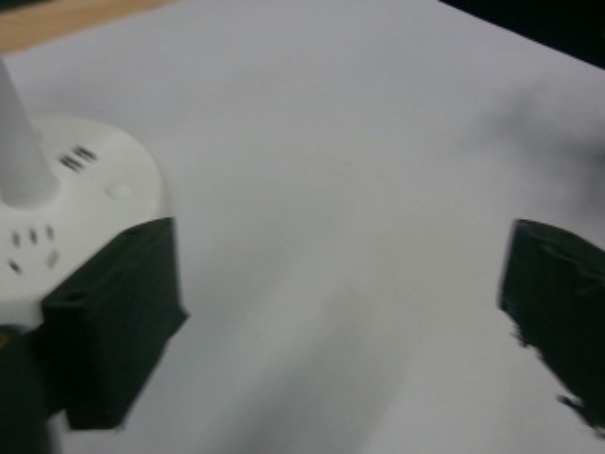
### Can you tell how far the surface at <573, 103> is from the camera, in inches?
15.2

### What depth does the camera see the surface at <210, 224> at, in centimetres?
23.1

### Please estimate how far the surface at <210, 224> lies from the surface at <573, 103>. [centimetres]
36.3

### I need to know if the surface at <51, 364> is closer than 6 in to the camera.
Yes.

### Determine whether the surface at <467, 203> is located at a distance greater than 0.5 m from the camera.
No.

